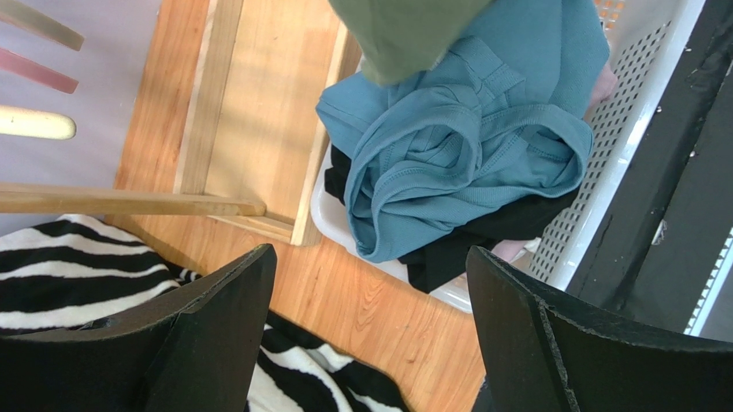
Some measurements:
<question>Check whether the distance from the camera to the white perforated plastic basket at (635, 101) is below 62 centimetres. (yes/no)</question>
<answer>Yes.</answer>
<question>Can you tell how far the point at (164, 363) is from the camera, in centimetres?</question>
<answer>Roughly 7.1 centimetres.</answer>
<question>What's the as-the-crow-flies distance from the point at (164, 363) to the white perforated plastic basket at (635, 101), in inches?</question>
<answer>Roughly 14.9 inches.</answer>
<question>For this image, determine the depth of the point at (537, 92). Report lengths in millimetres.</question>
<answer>Roughly 321 millimetres.</answer>
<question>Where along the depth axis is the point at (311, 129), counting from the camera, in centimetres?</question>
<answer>Roughly 53.5 centimetres.</answer>
